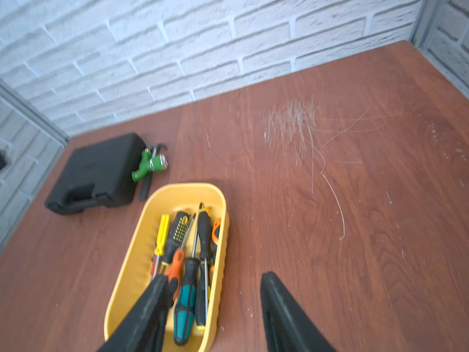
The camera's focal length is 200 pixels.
Operator: How far forward is the green tap fitting, measured from the fingertips along where the gripper points? No need to be exact.
Robot: 38 centimeters.
Operator: What forward advance puts the fingertips level with the yellow storage box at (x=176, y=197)? No need to be exact.
Robot: 27 centimeters.
Operator: Is the teal-and-black screwdriver at (x=184, y=312) positioned to the left or right of the gripper in this frame?
Robot: Left.
Operator: I need to center on the yellow storage box. Shift left or right?
Robot: Left.
Operator: Lateral offset direction of the green tap fitting relative to the TCP: left or right?
Robot: Left.
Operator: remaining gripper advance to the teal-and-black screwdriver at (x=184, y=312)? No need to be exact.
Robot: 11 centimeters.
Operator: Before grasping, in my camera's picture, do I need to go up or down to point straight at the teal-and-black screwdriver at (x=184, y=312)?
Robot: Down.
